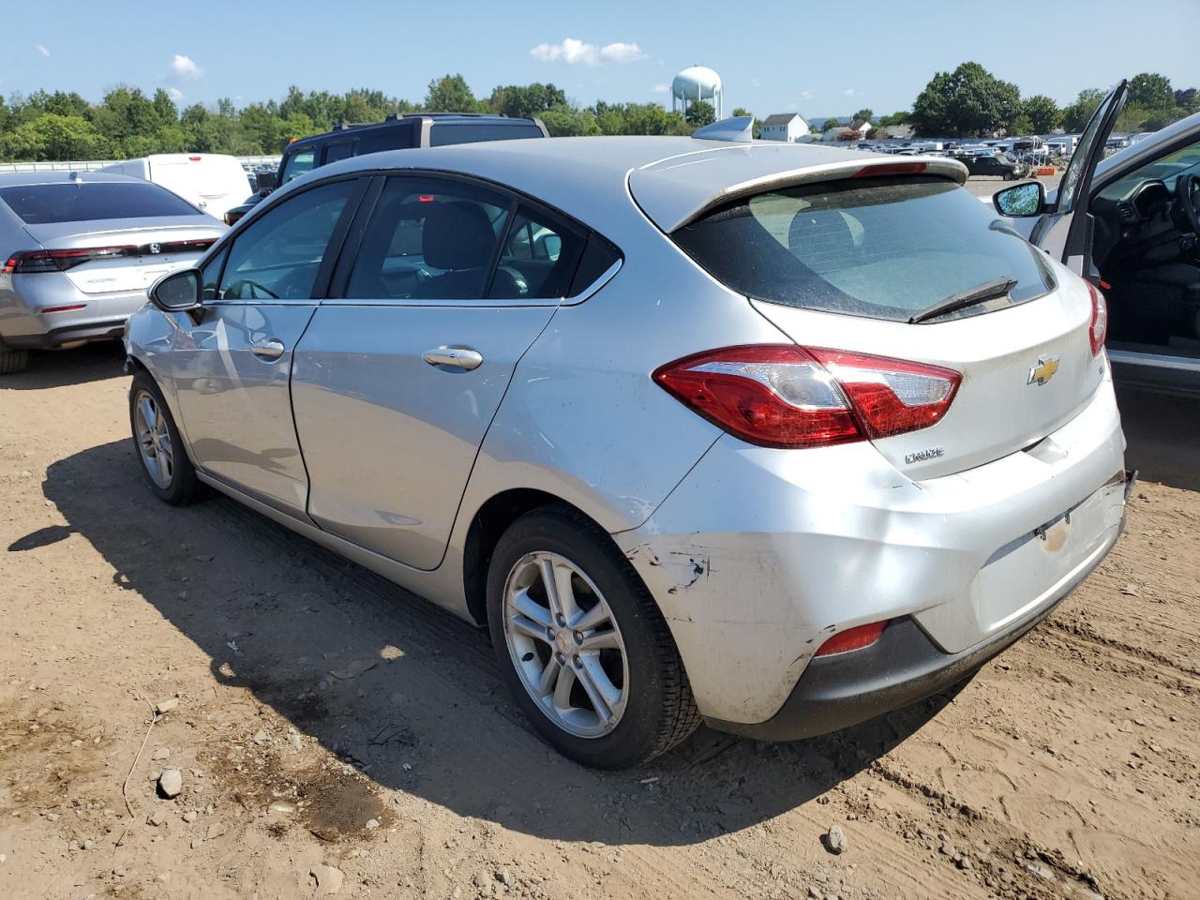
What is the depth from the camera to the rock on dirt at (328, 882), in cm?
237.9
